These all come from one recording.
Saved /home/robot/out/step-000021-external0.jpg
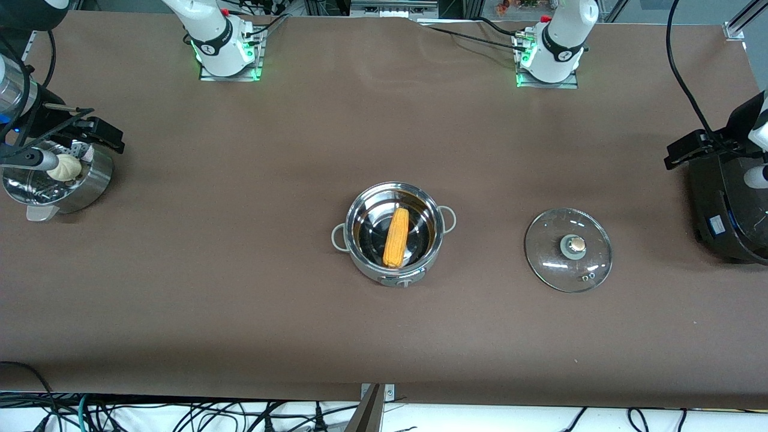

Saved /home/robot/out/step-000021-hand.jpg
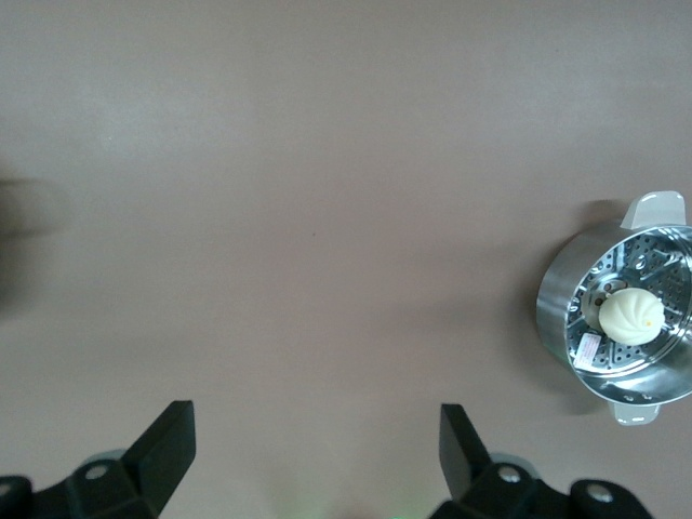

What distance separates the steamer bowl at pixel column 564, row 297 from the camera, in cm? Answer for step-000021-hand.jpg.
52.0cm

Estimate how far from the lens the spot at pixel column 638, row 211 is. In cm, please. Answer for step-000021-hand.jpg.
50.1cm

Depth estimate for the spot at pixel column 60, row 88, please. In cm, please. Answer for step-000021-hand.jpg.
49.4cm

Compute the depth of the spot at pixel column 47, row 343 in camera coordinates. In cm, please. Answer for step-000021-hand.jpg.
56.6cm

